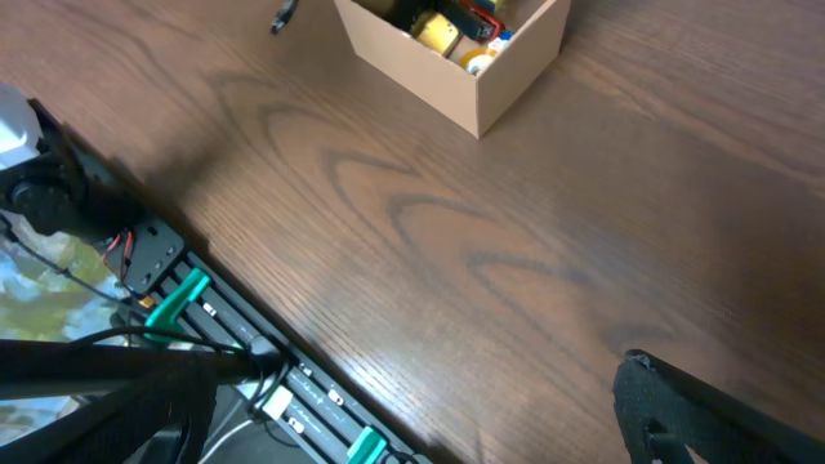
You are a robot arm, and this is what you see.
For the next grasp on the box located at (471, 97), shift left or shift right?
right

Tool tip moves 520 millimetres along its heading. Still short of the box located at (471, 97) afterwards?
no

